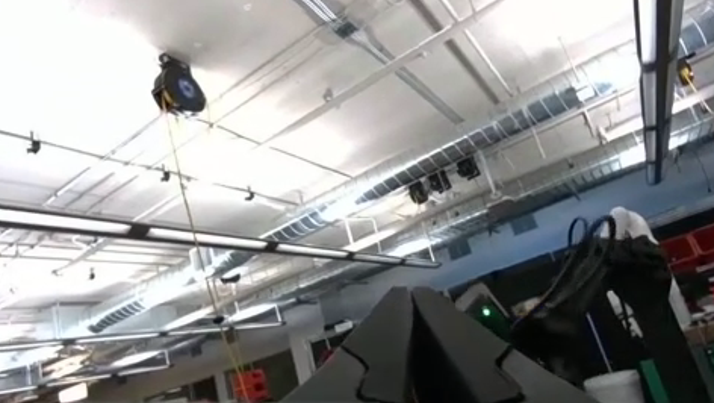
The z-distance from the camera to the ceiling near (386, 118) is 373 cm.
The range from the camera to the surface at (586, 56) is 356 cm.
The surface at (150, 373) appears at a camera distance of 515 cm.
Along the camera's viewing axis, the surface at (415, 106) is 367 cm out.
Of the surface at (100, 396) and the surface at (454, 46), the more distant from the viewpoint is the surface at (100, 396).
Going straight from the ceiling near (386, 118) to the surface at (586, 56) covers 152 cm.
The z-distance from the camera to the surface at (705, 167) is 450 cm.
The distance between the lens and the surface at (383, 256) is 510 cm.
